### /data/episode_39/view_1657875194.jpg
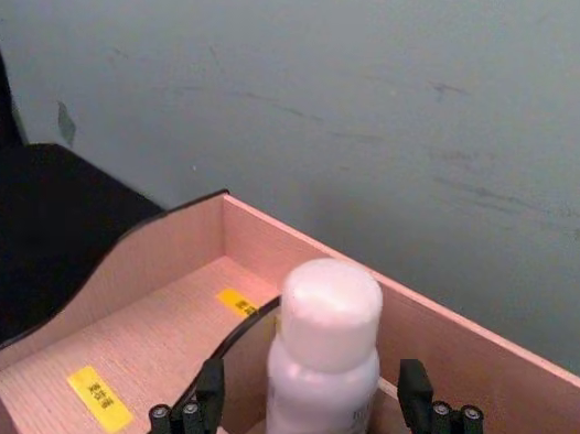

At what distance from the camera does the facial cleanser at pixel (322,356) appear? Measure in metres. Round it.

0.15m.

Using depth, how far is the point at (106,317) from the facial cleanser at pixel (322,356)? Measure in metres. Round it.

0.19m.

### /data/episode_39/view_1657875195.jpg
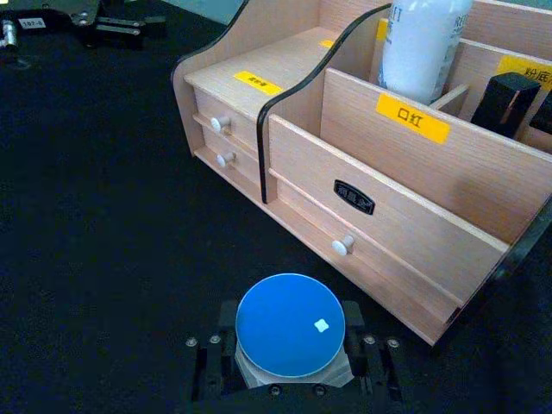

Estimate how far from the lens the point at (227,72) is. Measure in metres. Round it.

0.29m.

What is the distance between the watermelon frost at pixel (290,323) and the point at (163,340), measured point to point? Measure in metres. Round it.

0.10m.

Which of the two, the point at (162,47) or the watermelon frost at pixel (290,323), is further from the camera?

The point at (162,47).

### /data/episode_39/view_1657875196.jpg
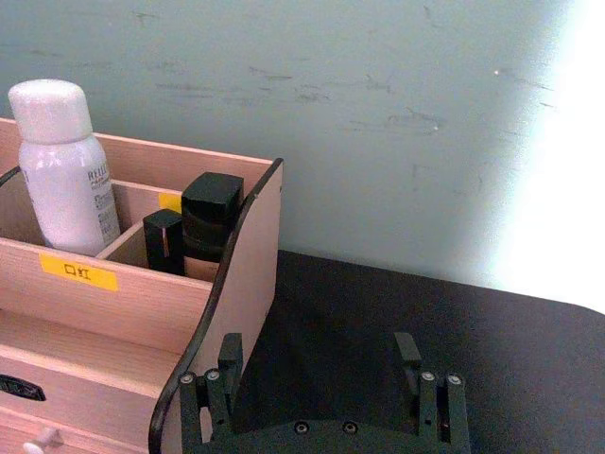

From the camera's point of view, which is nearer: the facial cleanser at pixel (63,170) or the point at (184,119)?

The facial cleanser at pixel (63,170).

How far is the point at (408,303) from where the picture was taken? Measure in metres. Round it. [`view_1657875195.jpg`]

0.22m.

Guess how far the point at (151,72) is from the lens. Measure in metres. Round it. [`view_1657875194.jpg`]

0.49m.

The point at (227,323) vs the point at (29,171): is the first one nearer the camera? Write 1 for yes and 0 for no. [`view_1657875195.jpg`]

1

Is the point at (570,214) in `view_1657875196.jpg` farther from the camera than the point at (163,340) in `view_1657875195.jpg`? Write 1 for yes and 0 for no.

1

